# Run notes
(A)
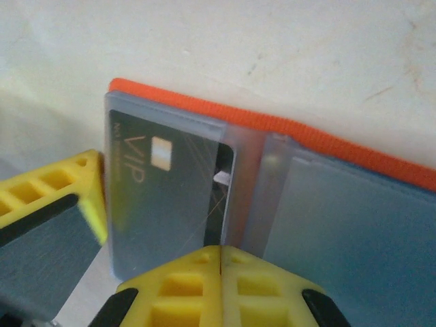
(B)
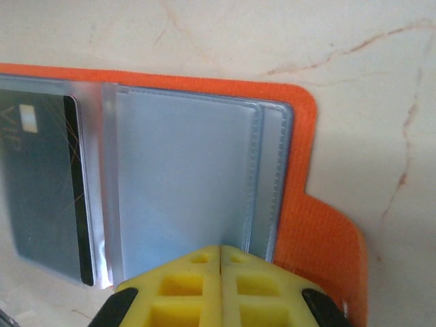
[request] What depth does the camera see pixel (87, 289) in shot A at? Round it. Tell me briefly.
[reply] Estimated at 18 cm.
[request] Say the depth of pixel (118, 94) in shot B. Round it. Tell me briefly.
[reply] Its depth is about 10 cm.
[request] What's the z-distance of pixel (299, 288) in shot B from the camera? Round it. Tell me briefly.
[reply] Depth: 6 cm.
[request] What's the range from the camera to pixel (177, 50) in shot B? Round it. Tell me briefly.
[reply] 9 cm from the camera.
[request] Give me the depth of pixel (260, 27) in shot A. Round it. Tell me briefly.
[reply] It's roughly 8 cm from the lens.
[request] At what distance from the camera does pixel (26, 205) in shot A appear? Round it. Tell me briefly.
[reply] The depth is 9 cm.
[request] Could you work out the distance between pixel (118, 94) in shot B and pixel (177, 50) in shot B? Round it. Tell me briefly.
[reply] About 3 cm apart.
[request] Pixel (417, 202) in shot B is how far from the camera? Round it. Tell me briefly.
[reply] It's 7 cm away.
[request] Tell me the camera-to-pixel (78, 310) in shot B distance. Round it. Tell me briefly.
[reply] Maybe 17 cm.
